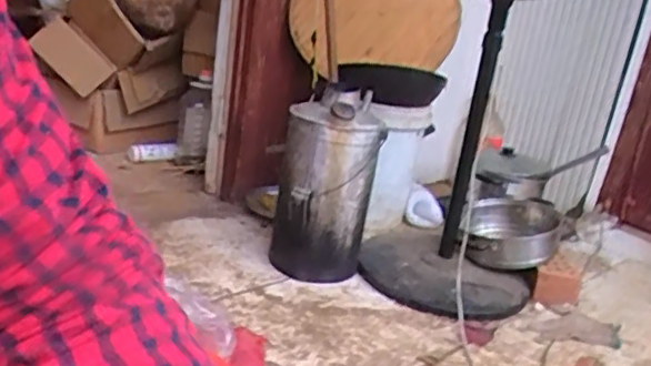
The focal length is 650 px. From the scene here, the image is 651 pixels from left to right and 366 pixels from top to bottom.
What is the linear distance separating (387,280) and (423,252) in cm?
14.7

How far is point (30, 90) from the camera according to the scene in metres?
0.240

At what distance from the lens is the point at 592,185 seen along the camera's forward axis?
1.720 metres

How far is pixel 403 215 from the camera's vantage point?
1.765m

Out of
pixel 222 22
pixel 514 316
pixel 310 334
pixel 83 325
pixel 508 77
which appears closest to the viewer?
pixel 83 325

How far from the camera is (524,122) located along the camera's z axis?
1.713 meters

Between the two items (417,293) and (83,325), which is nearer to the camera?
(83,325)

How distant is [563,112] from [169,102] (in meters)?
1.091

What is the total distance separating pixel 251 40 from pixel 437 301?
0.741m

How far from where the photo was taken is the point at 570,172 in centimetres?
167.7

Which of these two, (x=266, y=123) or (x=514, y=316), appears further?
(x=266, y=123)

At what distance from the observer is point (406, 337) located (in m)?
1.258

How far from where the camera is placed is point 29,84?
241mm

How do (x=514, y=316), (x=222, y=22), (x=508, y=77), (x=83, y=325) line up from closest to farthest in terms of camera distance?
(x=83, y=325) < (x=514, y=316) < (x=222, y=22) < (x=508, y=77)

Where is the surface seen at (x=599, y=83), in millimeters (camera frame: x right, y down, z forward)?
(590, -214, 1392)

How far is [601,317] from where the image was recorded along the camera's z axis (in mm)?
1463

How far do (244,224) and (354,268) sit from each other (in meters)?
0.342

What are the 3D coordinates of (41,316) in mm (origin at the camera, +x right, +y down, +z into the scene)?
(-106, 50, 242)

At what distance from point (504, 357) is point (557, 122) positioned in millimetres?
670

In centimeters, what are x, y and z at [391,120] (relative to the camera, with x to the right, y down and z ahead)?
(15.8, -15.0, 154.0)

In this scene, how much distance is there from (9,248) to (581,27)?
1336mm

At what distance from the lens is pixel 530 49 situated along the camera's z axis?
1576mm

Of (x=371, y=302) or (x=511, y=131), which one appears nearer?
(x=371, y=302)
